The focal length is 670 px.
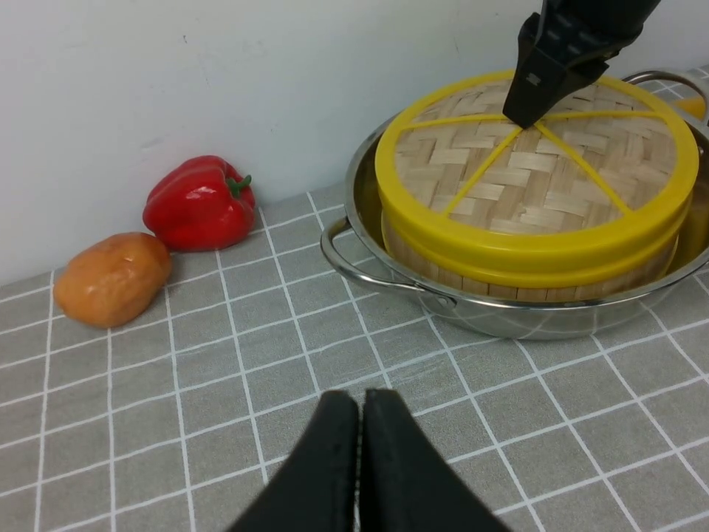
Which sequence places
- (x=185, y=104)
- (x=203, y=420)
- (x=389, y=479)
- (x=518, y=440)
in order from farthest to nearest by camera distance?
(x=185, y=104), (x=203, y=420), (x=518, y=440), (x=389, y=479)

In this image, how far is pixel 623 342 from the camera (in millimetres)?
448

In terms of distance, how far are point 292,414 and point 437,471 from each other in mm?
363

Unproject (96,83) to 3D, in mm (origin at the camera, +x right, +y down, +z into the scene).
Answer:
(-195, -138, 505)

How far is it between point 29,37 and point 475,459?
0.414 m

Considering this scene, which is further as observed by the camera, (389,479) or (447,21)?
(447,21)

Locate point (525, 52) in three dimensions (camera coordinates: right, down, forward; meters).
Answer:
(0.106, -0.133, 0.418)

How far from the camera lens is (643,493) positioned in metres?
0.370

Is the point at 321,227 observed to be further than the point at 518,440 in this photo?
Yes

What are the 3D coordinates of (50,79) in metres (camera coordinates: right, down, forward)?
(-0.224, -0.138, 0.493)

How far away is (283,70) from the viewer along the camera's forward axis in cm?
54.8

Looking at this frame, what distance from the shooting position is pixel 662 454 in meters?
0.386

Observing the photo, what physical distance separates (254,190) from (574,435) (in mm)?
351

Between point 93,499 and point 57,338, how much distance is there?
156 millimetres

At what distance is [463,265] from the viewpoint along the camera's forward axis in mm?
426

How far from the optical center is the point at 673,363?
431 mm

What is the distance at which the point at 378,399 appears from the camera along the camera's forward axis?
4.31 inches

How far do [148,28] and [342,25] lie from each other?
0.150 metres

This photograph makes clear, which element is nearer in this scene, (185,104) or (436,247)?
(436,247)

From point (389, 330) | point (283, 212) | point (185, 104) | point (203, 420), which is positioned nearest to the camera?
point (203, 420)

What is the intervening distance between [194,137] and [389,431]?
0.501m

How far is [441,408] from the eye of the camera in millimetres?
428

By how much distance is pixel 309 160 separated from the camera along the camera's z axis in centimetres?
61.0
